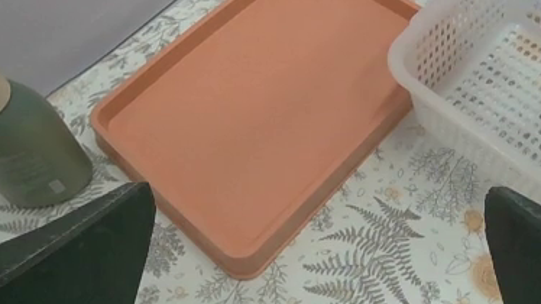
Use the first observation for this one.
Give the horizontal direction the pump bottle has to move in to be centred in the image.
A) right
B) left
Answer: A
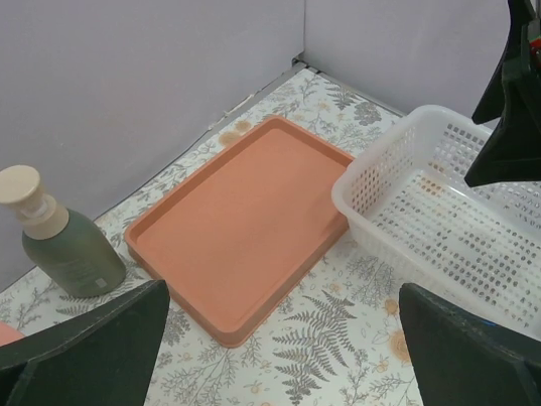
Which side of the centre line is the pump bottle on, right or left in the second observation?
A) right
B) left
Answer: B
